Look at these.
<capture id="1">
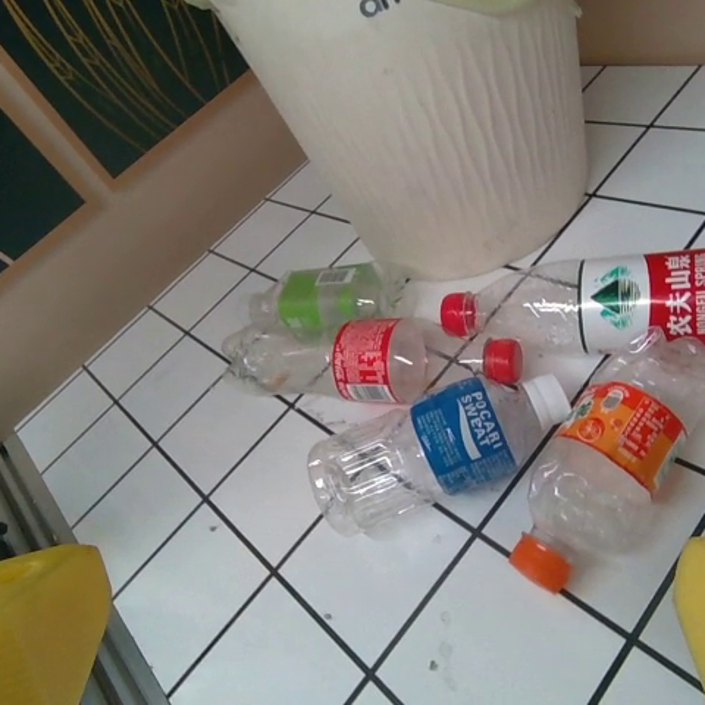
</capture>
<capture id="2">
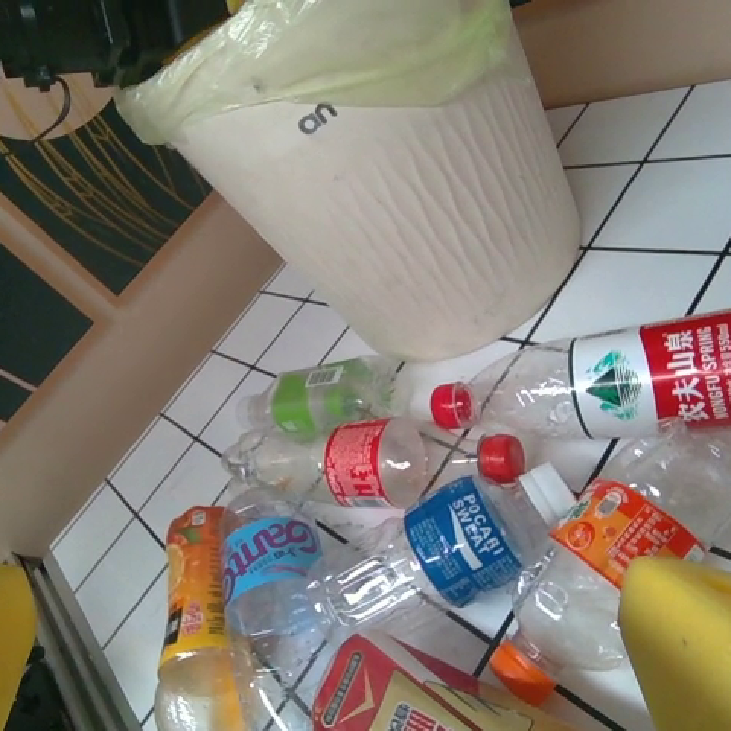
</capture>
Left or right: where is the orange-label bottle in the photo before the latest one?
right
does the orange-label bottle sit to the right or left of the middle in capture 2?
left
